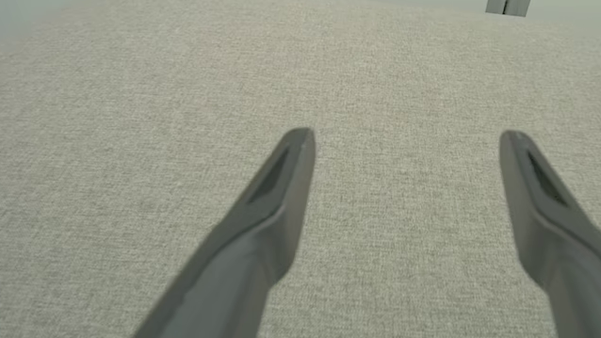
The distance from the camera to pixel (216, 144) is 285 mm.
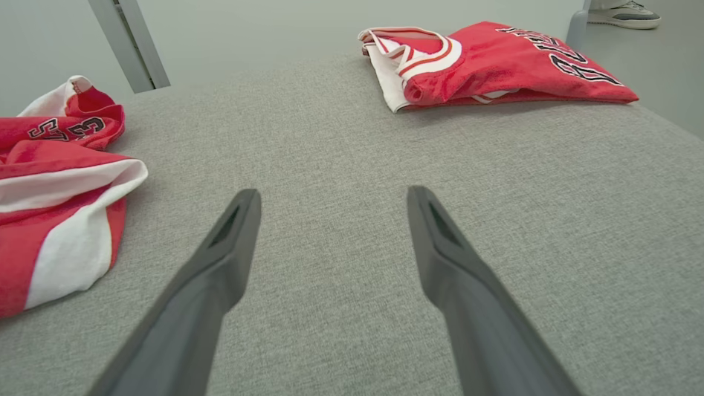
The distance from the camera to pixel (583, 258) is 217 mm.
